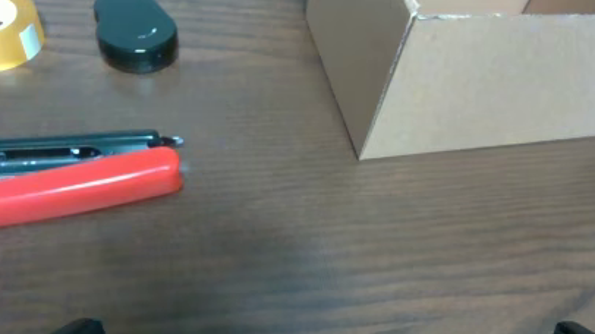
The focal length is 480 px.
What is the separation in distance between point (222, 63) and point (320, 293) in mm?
164

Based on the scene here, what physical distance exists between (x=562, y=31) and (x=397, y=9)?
8.4 centimetres

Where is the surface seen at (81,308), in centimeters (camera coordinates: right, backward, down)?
(-9.1, -20.3, 6.0)

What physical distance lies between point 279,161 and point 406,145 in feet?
0.244

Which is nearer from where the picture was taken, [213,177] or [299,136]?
[213,177]

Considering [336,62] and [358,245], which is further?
[336,62]

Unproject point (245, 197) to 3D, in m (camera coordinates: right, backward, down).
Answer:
(-0.026, -0.248, 0.016)

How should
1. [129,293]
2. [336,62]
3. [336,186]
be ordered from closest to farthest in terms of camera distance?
[129,293] < [336,186] < [336,62]

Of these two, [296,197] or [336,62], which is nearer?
[296,197]

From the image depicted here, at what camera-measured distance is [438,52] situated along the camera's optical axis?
21.6 cm

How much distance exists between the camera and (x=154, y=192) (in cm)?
23.3

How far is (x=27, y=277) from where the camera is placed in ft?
0.684

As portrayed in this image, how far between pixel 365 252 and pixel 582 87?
0.158 meters

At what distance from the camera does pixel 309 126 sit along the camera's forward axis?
11.24 inches

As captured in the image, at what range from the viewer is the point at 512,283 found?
0.777ft

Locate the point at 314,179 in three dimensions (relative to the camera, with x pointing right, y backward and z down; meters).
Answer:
(0.010, -0.262, 0.007)

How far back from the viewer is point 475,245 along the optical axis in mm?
248

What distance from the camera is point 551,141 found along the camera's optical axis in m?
0.306

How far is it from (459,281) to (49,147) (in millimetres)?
210

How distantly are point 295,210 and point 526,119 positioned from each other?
0.493 feet

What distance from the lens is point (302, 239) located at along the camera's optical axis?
23.7 centimetres

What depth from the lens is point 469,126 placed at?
0.888ft

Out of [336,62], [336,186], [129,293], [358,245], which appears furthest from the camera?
[336,62]
